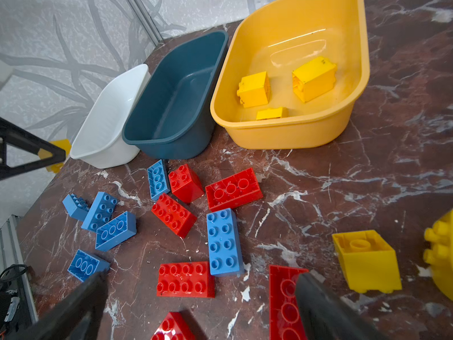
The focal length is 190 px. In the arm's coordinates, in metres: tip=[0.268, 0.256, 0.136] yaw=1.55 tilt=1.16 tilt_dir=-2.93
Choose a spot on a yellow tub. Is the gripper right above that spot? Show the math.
Yellow tub: pixel (286, 135)
Going straight down, the gripper lands at: (258, 301)
Offset right in the picture ~ 0.069 m
Offset up in the picture ~ 0.140 m
Picture right, in the arm's axes = (cos(yaw), sin(yaw)) = (cos(1.55), sin(1.55)) = (0.021, 1.000)
Picture up, in the arm's axes = (-sin(yaw), cos(yaw)) = (-1.000, 0.021)
Move = offset right * picture right + offset up * picture up = 0.069 * (0.021, 1.000) + 0.140 * (-1.000, 0.021) = (-0.139, 0.072) m
Goal = tip + move = (0.268, 0.256) + (-0.139, 0.072) = (0.129, 0.328) m
Length of the move = sqrt((-0.139)**2 + 0.072**2) = 0.157 m
Lined up (within 0.02 m)? 0.157 >= 0.02, so no
